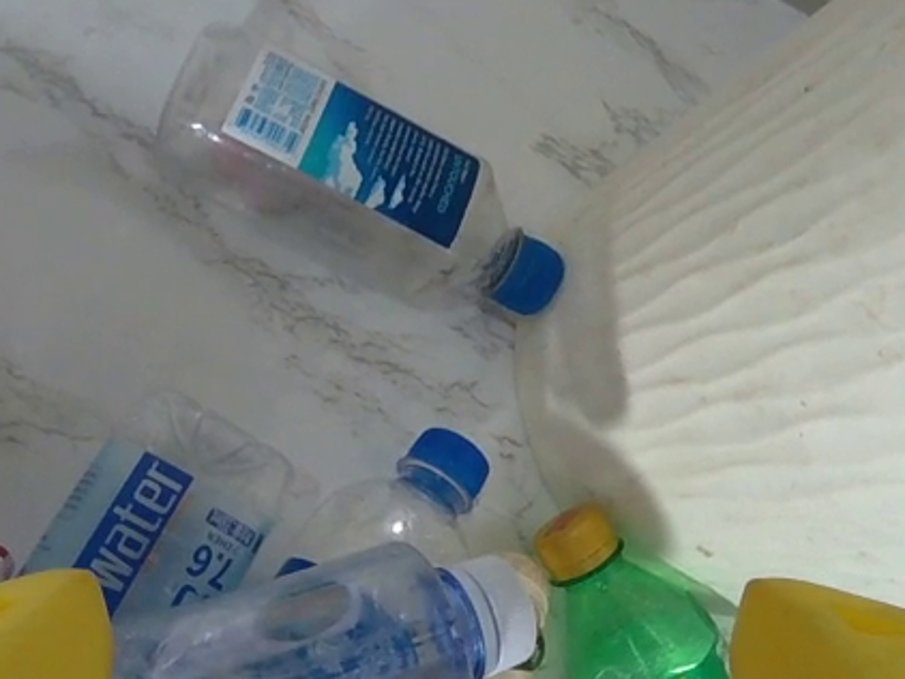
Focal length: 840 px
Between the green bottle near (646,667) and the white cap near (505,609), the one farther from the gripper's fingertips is the green bottle.
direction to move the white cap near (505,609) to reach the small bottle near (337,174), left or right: left
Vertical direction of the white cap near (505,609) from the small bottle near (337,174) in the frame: down
